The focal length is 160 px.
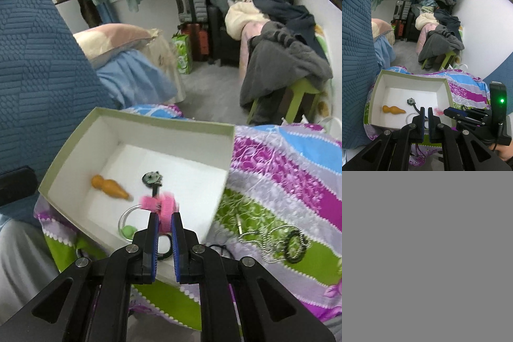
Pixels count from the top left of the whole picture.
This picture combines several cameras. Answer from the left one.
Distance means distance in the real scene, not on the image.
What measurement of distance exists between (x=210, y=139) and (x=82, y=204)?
10.21 inches

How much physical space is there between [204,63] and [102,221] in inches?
63.68

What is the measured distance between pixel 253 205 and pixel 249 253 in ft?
0.238

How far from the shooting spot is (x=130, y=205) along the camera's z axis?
270 millimetres

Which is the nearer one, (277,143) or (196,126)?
(196,126)

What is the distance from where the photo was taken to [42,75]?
17.9 cm

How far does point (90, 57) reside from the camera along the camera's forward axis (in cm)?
27.3

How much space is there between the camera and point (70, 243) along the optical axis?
18.5 cm

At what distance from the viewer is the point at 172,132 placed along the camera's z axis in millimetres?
227

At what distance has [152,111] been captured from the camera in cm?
34.2

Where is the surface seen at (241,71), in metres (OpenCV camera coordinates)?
(0.497, -0.689, 0.890)

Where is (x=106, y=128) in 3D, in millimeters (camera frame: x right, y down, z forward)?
(-128, -85, 296)

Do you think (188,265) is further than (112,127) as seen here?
No

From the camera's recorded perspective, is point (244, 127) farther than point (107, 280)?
Yes

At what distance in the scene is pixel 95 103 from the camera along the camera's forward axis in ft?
1.014

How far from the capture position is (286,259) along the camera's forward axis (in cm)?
17.8

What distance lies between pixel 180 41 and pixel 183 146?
119.9cm
